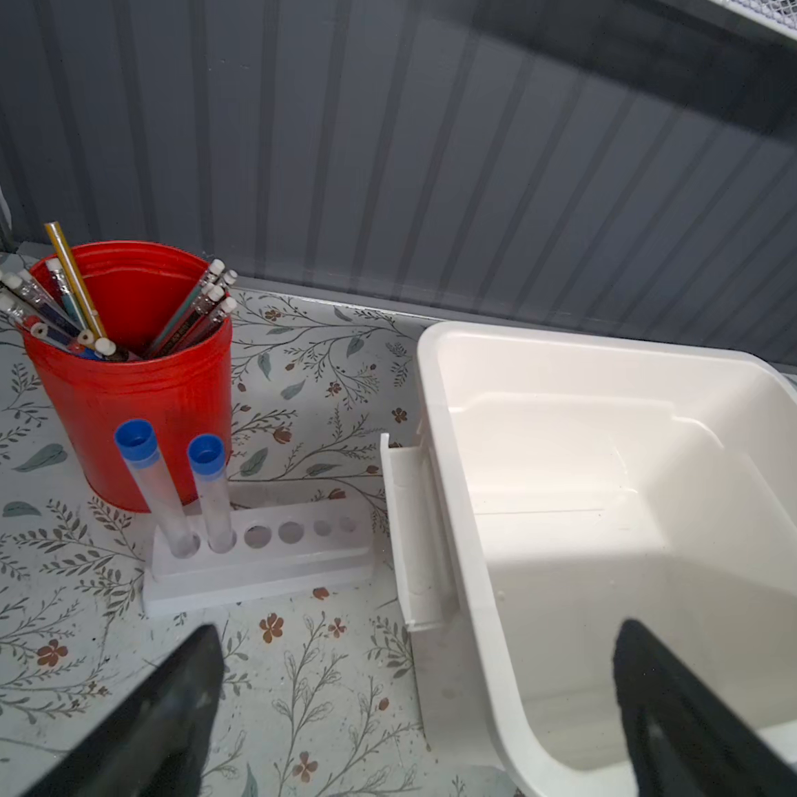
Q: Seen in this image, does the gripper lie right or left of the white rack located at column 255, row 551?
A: right
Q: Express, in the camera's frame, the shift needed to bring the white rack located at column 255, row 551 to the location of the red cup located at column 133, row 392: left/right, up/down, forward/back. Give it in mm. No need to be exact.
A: 49 left, then 99 up, then 50 back
